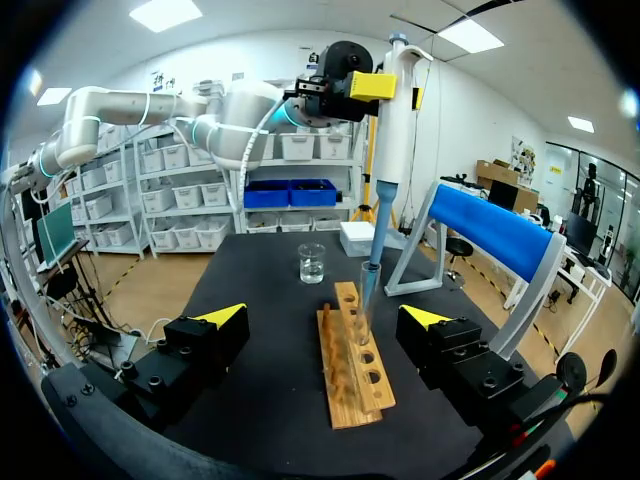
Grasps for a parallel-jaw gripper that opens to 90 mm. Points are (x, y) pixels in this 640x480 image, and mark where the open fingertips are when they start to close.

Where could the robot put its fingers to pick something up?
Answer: [[294, 259], [328, 259]]

